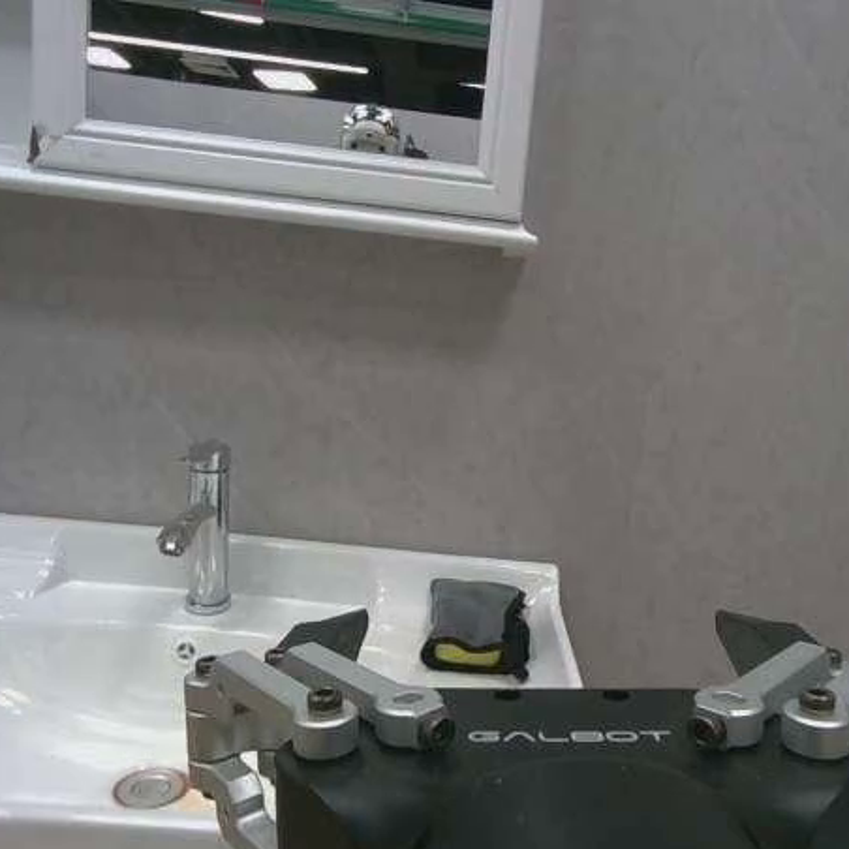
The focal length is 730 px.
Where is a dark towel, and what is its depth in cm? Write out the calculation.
Pixel: (474, 626)
Opposite edges: (430, 622), (529, 632)
Size in pixels = sqrt((529 - 430)^2 + (632 - 622)^2) = 100 px
Real size: about 10.5 cm
Distance from the camera = focal length * real size / size in pixels = 730 * 10.5 / 100 = 76.7 cm
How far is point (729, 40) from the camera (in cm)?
81.6
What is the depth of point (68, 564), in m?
0.850
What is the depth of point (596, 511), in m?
0.913
